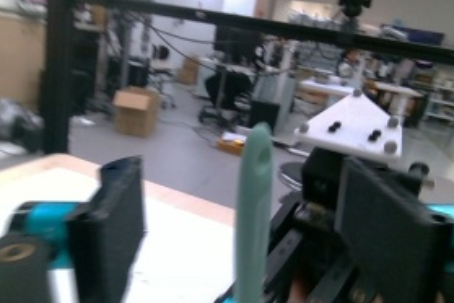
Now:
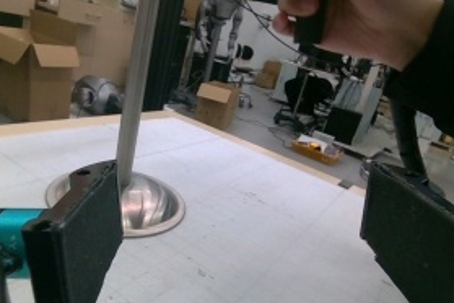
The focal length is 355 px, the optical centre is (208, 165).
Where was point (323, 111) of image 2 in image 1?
[244, 103]
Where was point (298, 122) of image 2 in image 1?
[221, 118]
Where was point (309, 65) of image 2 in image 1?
[226, 61]
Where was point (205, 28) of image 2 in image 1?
[115, 33]
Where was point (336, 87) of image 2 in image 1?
[253, 79]
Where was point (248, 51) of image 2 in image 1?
[164, 51]
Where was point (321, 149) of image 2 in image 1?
[245, 144]
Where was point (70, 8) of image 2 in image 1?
out of view
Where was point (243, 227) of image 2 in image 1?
out of view
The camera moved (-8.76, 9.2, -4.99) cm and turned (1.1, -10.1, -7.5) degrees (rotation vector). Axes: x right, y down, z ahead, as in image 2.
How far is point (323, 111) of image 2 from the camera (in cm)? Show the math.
Same point in image 1: (244, 103)
Lens distortion: small
Without the rotation = (244, 103) rotated by (-1.1, 10.1, 7.5) degrees = (316, 117)
Disparity in x = 316 - 323 = -7 px, too small to triangulate
Depth ≈ 361.1 cm
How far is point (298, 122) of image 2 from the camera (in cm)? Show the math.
Same point in image 1: (221, 118)
Lens distortion: small
Without the rotation = (221, 118) rotated by (-1.1, 10.1, 7.5) degrees = (290, 130)
Disparity in x = 290 - 298 = -8 px, too small to triangulate
Depth ≈ 355.5 cm
